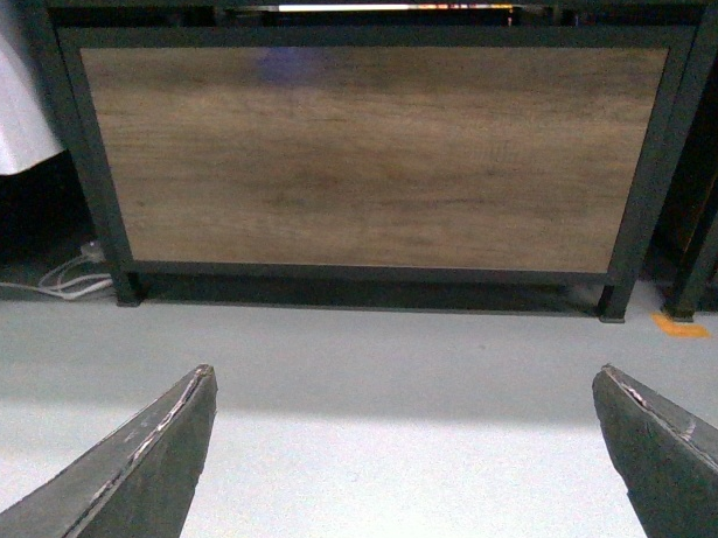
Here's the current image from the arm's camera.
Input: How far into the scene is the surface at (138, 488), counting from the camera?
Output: 0.071 metres or so.
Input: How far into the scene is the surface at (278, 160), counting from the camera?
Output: 0.841 metres or so.
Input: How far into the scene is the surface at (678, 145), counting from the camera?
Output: 0.790 metres or so.
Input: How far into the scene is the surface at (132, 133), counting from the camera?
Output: 0.836 metres or so.
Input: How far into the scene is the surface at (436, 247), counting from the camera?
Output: 0.908 metres or so.
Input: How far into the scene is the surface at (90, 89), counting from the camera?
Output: 0.802 metres or so.
